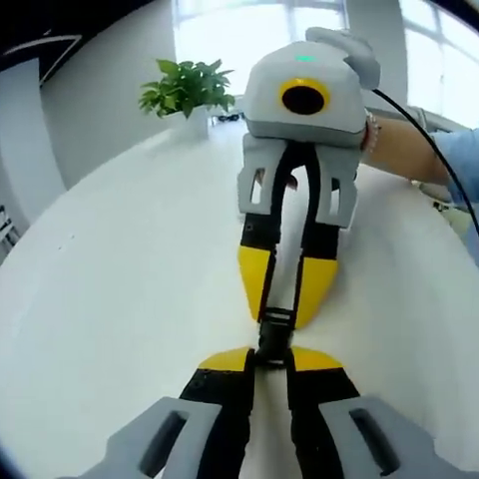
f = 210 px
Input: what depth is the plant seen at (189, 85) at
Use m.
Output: The camera is separated from the plant seen at (189, 85) by 0.525 m.
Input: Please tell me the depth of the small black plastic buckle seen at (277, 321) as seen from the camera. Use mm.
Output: From where the picture was taken, the small black plastic buckle seen at (277, 321) is about 134 mm away.
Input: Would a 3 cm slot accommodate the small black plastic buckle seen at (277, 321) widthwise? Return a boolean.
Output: true
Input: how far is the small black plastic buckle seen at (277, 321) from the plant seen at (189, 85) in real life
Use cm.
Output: The distance from the plant seen at (189, 85) to the small black plastic buckle seen at (277, 321) is 77.0 cm.
